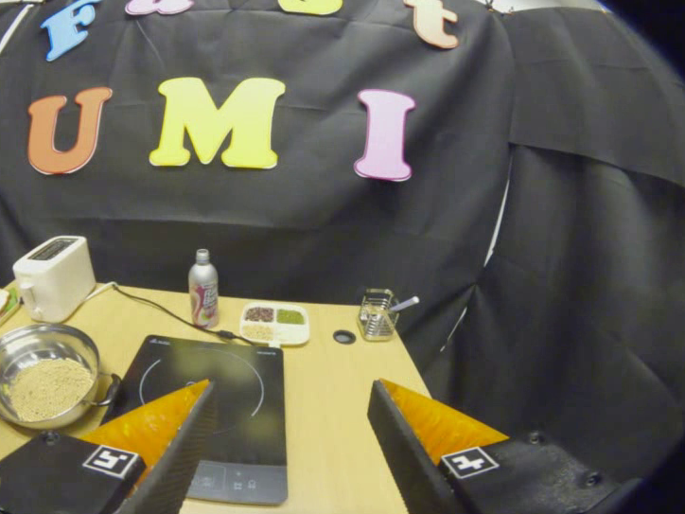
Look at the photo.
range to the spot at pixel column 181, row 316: 64 centimeters
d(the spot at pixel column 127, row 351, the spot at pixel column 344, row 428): 45 centimeters
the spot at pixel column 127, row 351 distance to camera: 48 centimeters
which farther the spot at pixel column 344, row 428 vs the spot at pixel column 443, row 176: The spot at pixel column 443, row 176
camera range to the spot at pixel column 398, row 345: 67 centimeters
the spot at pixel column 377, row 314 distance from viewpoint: 64 centimeters
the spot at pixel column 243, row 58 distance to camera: 64 centimeters
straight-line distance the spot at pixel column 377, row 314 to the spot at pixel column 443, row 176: 49 centimeters
